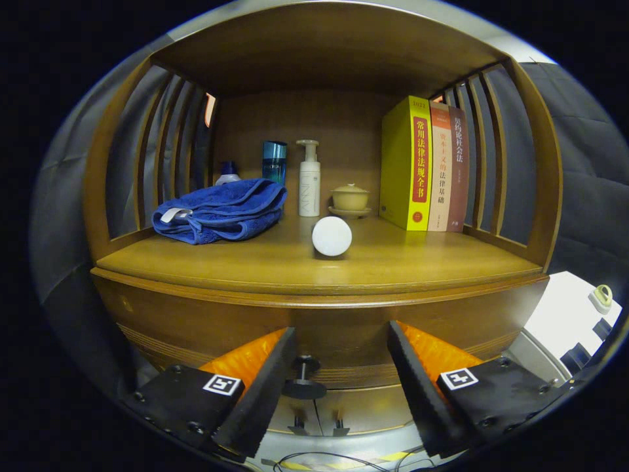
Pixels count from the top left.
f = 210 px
Not the pixel distance, the real one: how far is the surface at (217, 162) from the blue bottle at pixel (274, 161)?
7.7 in
which of the blue bottle at pixel (274, 161) and the folded blue towel at pixel (217, 212) does the camera see from farther away
the blue bottle
How far is the wooden countertop at pixel (411, 259) from me, looking through this camera?
8.3 in
Would you say the white pump bottle at pixel (308, 178) is behind the surface at (467, 242), depth-wise, from the camera's view?
yes
Along the viewing direction, how far away is the small lidded cup at pixel (349, 198)?
18.2 in
